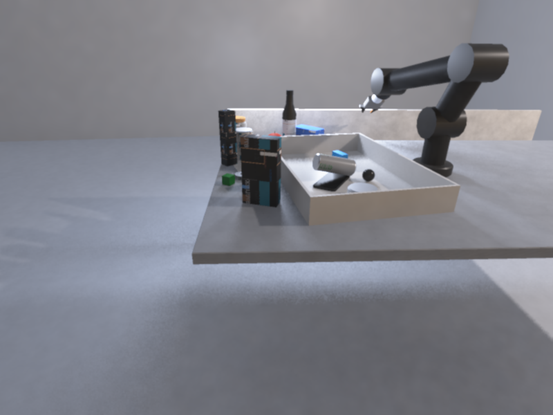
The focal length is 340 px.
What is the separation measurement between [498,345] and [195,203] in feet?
6.25

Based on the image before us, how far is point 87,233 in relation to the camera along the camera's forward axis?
6.669 ft

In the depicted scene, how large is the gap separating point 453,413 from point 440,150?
826 mm

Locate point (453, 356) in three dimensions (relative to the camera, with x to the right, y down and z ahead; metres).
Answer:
(0.646, 0.545, 1.245)

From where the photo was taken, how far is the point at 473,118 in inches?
67.25

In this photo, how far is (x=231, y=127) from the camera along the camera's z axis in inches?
46.51

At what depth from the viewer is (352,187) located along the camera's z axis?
3.105ft

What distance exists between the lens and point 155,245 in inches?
75.61

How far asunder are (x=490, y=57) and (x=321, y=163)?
52.5cm

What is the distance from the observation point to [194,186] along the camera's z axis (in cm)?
273.8

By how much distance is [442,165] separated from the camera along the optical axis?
1.15 metres

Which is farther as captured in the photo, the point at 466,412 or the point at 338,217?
the point at 466,412

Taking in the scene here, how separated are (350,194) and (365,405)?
710mm

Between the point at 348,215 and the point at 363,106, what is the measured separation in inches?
34.92

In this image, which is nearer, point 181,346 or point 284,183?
point 284,183

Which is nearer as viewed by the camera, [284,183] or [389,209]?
[389,209]

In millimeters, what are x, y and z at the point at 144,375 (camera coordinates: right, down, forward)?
(-448, 572, 1158)

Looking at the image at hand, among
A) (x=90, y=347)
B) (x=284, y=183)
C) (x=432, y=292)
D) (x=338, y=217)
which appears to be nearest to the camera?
(x=338, y=217)

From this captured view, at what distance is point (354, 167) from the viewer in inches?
42.63

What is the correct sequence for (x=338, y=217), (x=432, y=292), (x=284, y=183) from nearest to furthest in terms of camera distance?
(x=338, y=217)
(x=284, y=183)
(x=432, y=292)

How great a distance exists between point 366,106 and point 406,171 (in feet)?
1.83

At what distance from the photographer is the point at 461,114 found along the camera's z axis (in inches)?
42.62

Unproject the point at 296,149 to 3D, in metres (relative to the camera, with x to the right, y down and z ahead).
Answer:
(0.079, -0.233, 1.361)
